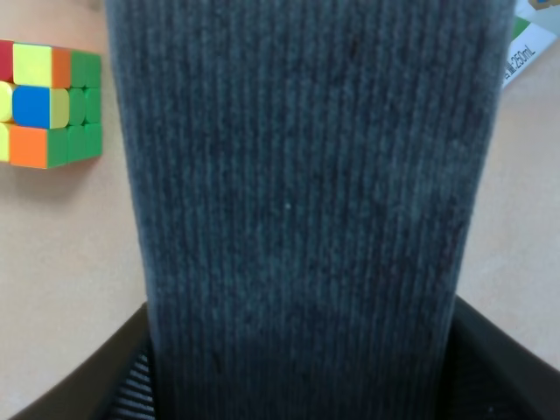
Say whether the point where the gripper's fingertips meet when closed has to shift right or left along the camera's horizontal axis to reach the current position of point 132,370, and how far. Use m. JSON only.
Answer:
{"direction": "left", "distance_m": 0.029}

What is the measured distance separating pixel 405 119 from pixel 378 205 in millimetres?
15

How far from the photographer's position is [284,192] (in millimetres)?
87

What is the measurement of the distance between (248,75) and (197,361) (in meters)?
0.05

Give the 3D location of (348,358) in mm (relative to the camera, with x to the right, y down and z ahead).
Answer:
(13, 27, 98)

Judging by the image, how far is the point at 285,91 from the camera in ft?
0.26

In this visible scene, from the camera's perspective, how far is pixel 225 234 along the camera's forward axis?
90 mm

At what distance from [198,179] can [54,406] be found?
4.0cm

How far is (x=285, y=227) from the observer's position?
90 millimetres

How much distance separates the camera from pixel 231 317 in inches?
3.75

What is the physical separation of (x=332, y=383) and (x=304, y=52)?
60 millimetres

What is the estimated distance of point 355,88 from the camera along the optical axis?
0.08 metres

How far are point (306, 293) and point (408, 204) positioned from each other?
0.078 feet

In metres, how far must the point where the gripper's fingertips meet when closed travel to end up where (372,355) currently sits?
0.03

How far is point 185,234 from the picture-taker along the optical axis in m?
0.09

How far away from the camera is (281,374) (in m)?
0.10

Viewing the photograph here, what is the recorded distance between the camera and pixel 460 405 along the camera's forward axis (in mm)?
99

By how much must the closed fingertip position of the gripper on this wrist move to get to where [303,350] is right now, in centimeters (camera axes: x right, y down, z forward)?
(0.0, -0.5, -2.2)

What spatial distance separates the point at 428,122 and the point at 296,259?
3.1cm

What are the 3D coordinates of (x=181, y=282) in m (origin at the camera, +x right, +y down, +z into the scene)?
(-0.017, 0.012, 0.092)

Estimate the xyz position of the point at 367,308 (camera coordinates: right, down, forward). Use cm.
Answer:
(1.6, 1.7, 9.5)
